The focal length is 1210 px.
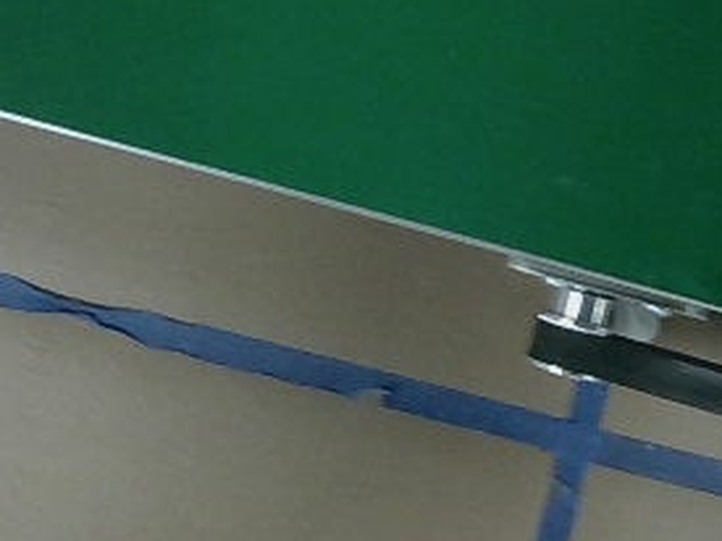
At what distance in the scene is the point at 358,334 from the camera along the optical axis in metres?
0.40

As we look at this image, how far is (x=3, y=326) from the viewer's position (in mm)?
400

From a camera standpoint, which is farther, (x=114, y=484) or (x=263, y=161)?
(x=114, y=484)

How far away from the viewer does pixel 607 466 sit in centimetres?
40.0

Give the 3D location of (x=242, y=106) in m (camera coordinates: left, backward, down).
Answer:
(0.031, -0.322, -0.043)

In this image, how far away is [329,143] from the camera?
1.058ft

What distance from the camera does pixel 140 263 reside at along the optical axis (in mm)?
398

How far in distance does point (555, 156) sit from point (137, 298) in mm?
150

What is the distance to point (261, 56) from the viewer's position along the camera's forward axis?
1.057 feet

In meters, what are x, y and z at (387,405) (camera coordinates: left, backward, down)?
(-0.009, -0.400, 0.044)

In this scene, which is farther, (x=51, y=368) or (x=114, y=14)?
(x=51, y=368)

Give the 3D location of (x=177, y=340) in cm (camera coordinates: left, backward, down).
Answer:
(5.9, -39.9, 2.2)

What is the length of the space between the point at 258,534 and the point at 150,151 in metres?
0.14

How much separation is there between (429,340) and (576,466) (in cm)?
6.4

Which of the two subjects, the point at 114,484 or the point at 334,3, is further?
the point at 114,484

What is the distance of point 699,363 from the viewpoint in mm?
329

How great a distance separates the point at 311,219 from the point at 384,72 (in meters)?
0.09

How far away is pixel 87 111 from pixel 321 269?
0.10m

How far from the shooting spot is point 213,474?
1.320 ft

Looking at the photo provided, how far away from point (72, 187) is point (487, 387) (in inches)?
5.86

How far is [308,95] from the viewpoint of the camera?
0.32 meters
